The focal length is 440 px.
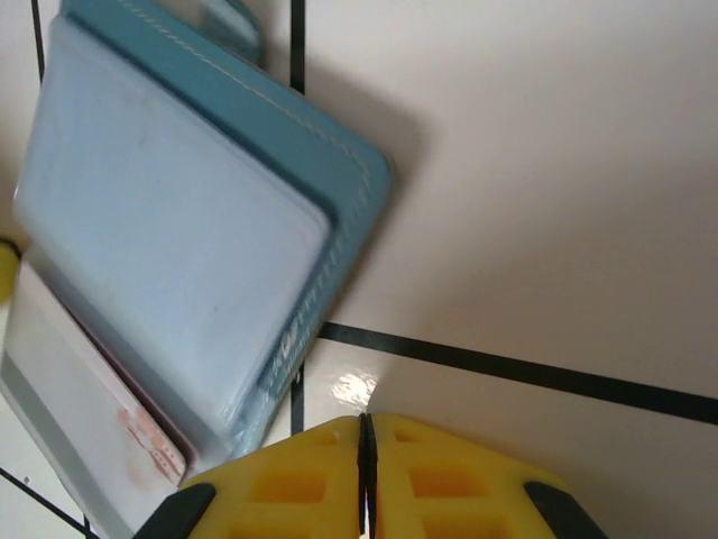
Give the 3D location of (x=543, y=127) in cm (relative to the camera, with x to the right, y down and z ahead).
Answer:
(2.9, -2.3, 6.8)

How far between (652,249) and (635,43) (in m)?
0.029

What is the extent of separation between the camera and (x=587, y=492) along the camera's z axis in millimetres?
73

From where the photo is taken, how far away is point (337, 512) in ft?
0.187

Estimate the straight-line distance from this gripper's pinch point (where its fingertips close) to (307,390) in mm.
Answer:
18

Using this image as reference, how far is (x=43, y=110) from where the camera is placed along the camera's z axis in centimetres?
12.0

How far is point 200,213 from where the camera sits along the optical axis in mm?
96

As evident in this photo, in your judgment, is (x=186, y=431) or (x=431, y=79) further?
(x=186, y=431)

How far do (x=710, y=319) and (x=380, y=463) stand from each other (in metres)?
0.052

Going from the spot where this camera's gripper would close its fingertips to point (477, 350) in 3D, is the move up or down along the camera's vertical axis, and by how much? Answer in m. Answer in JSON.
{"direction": "up", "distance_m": 0.021}

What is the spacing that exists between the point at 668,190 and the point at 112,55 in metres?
0.116

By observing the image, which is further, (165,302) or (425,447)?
(165,302)

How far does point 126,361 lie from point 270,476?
2.80 inches

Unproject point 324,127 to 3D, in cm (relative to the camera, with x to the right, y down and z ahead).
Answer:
(-0.6, -2.7, 8.1)

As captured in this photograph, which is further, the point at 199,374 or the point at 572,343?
the point at 199,374

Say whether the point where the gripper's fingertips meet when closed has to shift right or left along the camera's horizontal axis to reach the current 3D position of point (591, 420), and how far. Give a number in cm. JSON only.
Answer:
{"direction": "right", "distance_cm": 3.6}

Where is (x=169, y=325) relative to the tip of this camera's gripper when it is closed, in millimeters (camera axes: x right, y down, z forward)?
(-47, -22, 13)

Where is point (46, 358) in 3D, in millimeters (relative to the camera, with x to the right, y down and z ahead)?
(-102, 28, 143)

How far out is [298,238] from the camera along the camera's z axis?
83mm

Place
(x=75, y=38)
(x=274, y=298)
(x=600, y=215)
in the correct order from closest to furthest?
(x=600, y=215) → (x=274, y=298) → (x=75, y=38)

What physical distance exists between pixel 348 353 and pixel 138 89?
7.6cm

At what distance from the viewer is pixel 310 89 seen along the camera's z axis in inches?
3.48

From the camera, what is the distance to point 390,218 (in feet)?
0.275

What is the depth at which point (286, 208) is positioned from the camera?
0.084 m

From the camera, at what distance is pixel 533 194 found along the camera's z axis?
71 millimetres

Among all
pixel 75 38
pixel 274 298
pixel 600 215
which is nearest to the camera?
pixel 600 215

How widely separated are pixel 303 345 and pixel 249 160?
3.8 centimetres
